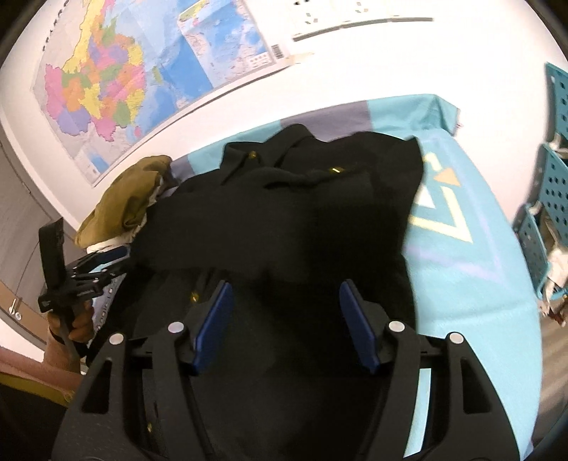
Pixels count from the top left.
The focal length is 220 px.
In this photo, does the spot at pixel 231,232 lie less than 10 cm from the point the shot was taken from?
Nope.
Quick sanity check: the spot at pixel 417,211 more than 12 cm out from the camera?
Yep.
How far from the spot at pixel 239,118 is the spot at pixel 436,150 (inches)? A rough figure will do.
Approx. 15 in.
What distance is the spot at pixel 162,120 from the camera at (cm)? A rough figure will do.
Approx. 43 cm.
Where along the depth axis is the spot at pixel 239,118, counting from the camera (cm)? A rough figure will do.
Approx. 41 cm.
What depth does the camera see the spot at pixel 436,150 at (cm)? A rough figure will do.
Approx. 24 cm.
